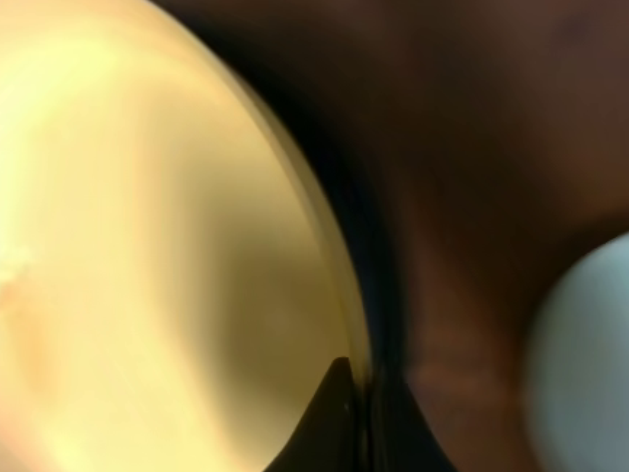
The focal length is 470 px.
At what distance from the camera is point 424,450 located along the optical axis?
63mm

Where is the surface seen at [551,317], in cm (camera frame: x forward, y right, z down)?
(30.4, 16.0, 5.5)

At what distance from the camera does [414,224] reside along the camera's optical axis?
0.299 m

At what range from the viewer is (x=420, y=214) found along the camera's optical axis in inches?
11.87

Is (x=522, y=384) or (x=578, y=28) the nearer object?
(x=522, y=384)

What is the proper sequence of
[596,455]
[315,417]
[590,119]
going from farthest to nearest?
[590,119]
[596,455]
[315,417]

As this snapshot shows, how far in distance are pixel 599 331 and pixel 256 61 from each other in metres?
0.289

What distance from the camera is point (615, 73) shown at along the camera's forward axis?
0.344 meters

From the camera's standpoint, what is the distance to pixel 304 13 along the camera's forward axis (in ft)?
1.005

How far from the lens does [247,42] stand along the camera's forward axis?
0.973 ft

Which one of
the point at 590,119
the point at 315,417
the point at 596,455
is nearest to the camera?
the point at 315,417

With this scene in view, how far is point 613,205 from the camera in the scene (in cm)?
32.7

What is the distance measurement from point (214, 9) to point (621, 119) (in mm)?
305

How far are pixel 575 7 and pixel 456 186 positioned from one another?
185 millimetres

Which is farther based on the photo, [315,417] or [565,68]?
[565,68]

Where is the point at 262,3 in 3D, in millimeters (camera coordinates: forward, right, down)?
(302, -33, -149)

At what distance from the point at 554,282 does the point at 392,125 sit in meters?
0.154

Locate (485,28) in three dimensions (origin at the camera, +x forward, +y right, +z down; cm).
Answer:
(32.9, 12.5, -15.2)

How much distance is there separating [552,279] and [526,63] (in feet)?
0.523

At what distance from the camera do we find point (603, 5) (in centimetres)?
35.1

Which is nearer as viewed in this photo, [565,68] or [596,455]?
[596,455]

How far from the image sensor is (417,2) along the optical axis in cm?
32.3

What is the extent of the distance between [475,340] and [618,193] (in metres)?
0.161
